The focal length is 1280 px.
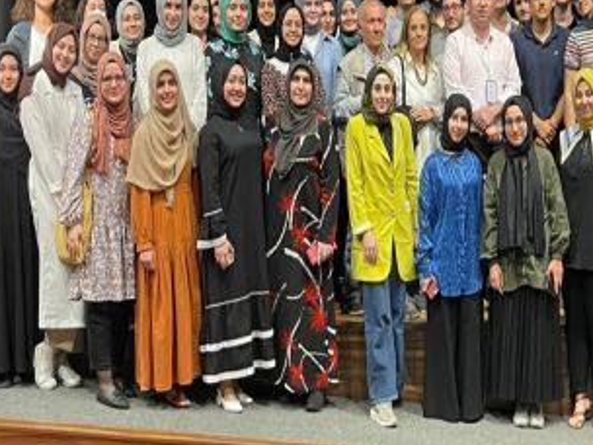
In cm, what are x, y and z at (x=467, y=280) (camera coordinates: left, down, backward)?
(-65, 22, -482)

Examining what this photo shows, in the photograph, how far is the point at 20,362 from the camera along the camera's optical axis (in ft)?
16.6

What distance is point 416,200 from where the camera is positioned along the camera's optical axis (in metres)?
4.89

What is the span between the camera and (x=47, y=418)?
475 centimetres

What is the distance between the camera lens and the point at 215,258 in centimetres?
476

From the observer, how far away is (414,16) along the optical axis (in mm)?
4902

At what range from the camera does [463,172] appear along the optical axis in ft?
15.7

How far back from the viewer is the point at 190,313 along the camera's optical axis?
15.8 feet

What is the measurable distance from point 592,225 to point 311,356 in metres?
1.18

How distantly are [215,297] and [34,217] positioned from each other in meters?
0.76

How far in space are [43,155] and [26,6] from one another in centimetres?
70

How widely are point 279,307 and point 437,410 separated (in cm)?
73

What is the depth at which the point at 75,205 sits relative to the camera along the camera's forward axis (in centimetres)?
477

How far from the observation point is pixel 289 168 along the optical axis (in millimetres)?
4781

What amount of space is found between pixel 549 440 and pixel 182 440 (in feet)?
4.49

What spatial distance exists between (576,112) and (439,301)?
89 centimetres

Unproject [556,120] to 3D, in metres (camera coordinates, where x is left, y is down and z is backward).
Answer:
(-1.04, -0.41, -5.05)

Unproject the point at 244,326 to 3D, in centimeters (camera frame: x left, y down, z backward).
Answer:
(19, 39, -482)
